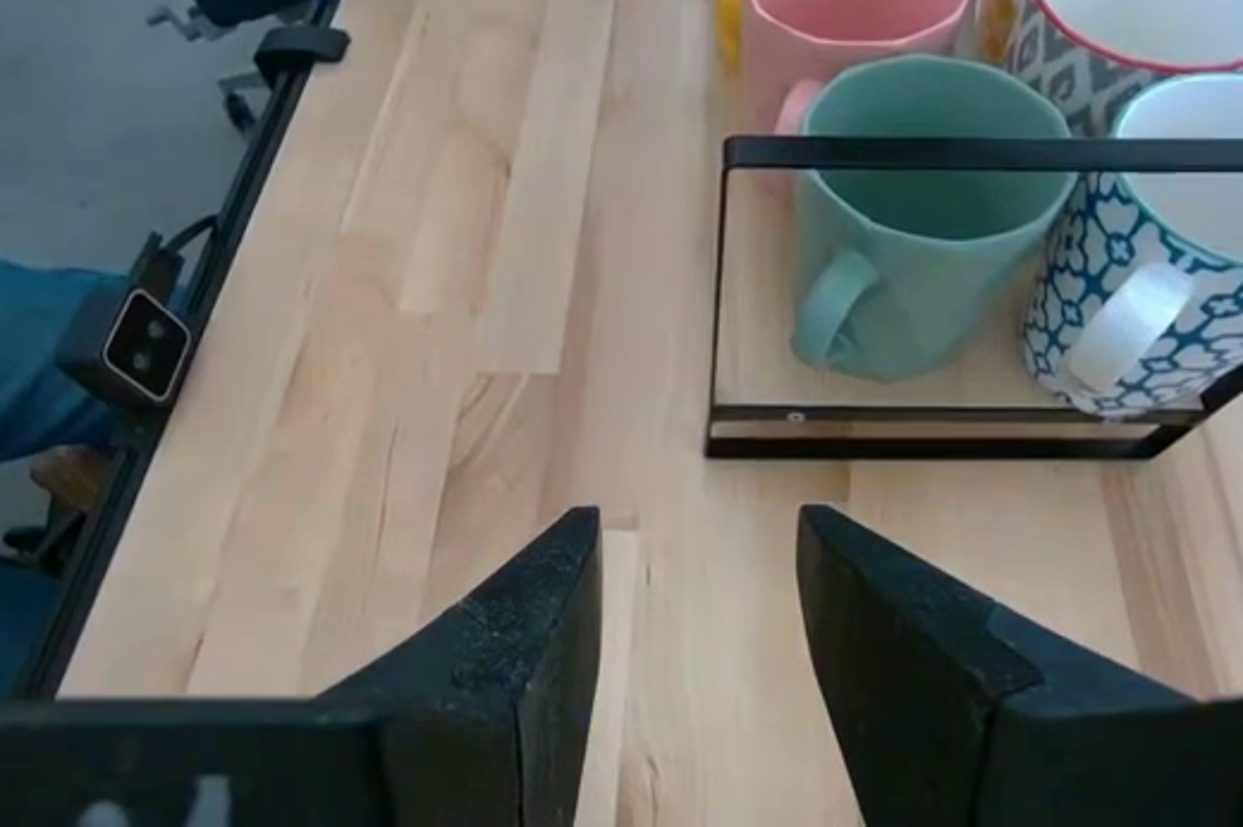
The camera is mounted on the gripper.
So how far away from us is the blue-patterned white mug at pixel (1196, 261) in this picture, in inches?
8.7
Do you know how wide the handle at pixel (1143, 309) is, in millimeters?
17
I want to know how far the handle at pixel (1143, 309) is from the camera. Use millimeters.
224
